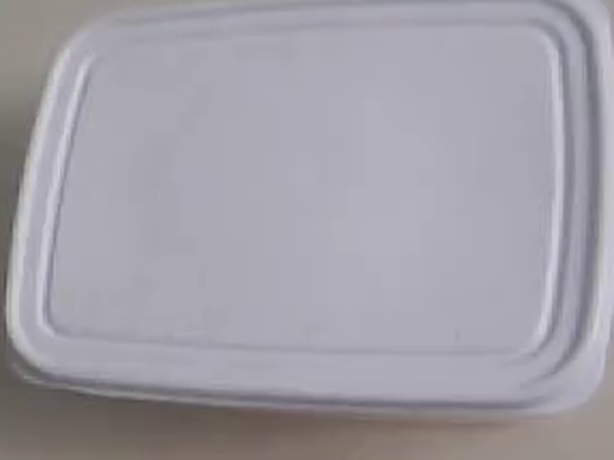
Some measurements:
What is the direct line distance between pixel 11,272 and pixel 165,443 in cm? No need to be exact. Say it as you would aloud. Nine centimetres
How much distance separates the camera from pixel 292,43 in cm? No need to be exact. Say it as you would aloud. Thirty-five centimetres
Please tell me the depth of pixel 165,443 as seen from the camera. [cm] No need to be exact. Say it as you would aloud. Thirty-eight centimetres
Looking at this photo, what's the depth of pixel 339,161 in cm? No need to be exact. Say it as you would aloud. Thirty-three centimetres
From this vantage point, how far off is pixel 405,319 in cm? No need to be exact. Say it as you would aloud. Thirty centimetres
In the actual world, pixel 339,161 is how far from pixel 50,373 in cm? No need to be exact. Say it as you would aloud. Eleven centimetres
